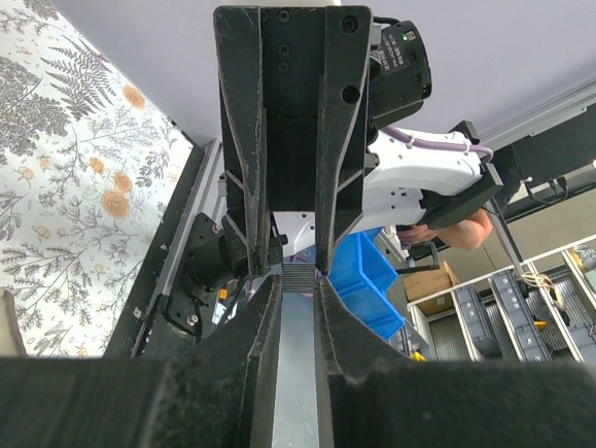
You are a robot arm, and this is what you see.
- closer: pixel (515,283) or pixel (329,370): Pixel (329,370)
- distant one of pixel (410,335), pixel (590,185): Pixel (590,185)
- straight-line distance pixel (83,4) to pixel (478,201): 2 feet
- viewer distance to pixel (83,4): 2 feet
- pixel (507,354) depth: 12 feet
